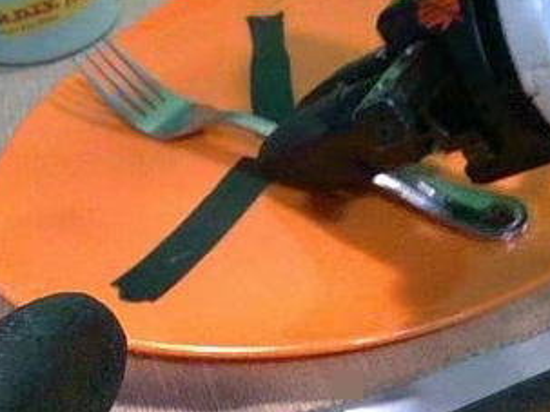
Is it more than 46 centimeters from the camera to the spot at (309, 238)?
Nope
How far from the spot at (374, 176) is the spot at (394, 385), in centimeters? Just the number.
6.9
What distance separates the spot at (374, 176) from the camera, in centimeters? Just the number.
23.8
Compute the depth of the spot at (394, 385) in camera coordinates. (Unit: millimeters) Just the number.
204
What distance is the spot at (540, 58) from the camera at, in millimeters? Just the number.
168
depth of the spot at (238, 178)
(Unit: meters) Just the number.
0.271
